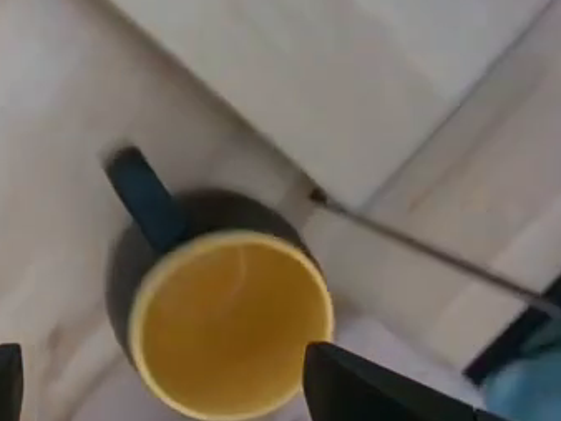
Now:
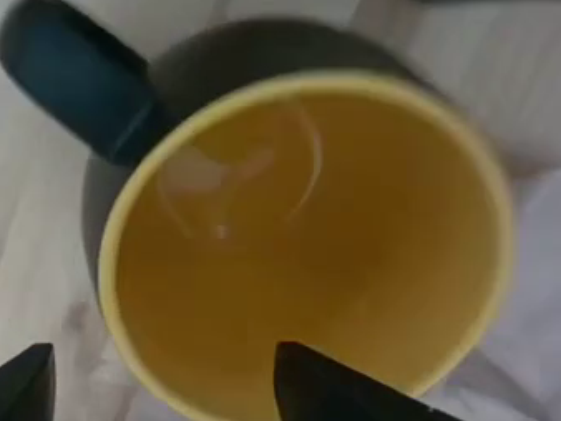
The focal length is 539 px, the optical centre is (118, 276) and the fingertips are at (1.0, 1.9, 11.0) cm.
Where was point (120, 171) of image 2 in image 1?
[153, 253]
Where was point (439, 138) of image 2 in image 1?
[311, 286]
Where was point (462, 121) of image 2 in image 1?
[323, 280]
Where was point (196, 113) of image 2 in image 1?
[202, 236]
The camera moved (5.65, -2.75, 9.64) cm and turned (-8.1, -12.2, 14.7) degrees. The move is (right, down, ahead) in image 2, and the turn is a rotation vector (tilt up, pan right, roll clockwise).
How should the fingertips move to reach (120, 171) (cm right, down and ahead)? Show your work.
Same point in image 1: (153, 253)
Lens distortion: small
Without the rotation = (153, 253) rotated by (8.1, 12.2, -14.7) degrees = (255, 150)
Disparity in x = 255 - 120 = 135 px
Pixels from centre = 255 - 118 = 137 px
Depth = (focal length × move right - pixels from centre × move ahead) / disparity = (539 × 5.65 - 137 × 9.64) / 135 = (3045.35 - 1320.68) / 135 = 1724.67 / 135 = 12.8 cm
Right of the camera = (x - centre x) × depth / focal length = (120 - 118) × 12.8 / 539 = 0.0 cm
Down from the camera = (y - centre y) × depth / focal length = (171 - 276) × 12.8 / 539 = -2.5 cm
From the fingertips = (right, down, depth) - fingertips = (0.0, -2.5, 12.8) - (1.0, 1.9, 11.0) = (-1.0, -4.4, 1.8) cm
Would closing now pinch that exact spot? no
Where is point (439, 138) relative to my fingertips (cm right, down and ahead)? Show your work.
Same point in image 1: (311, 286)
Lens distortion: small
Without the rotation = (311, 286) rotated by (8.1, 12.2, -14.7) degrees = (442, 135)
Disparity in x = 442 - 439 = 3 px, too small to triangulate
Depth by eye ≈ 10.6 cm
Right of the camera = (x - centre x) × depth / focal length = (439 - 118) × 10.6 / 539 = 6.3 cm
Down from the camera = (y - centre y) × depth / focal length = (138 - 276) × 10.6 / 539 = -2.7 cm
From the fingertips = (right, down, depth) - fingertips = (6.3, -2.7, 10.6) - (1.0, 1.9, 11.0) = (5.3, -4.6, -0.4) cm
Would closing now pinch that exact spot? no
